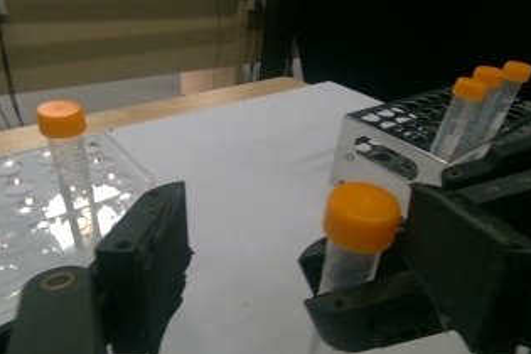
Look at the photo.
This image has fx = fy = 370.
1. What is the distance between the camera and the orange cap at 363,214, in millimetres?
It's 102 millimetres away.
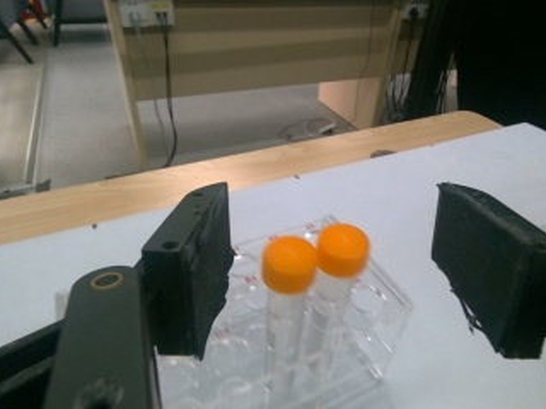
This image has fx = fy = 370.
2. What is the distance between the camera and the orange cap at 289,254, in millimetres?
It's 136 millimetres away.
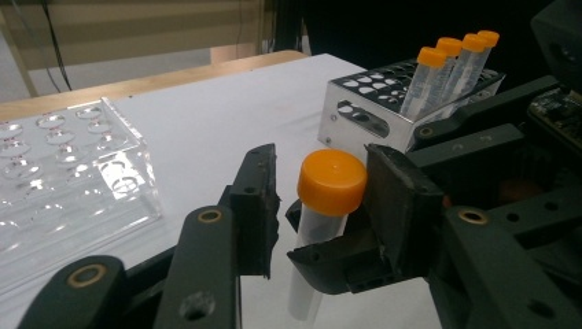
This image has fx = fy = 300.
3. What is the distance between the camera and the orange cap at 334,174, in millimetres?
It's 92 millimetres away.
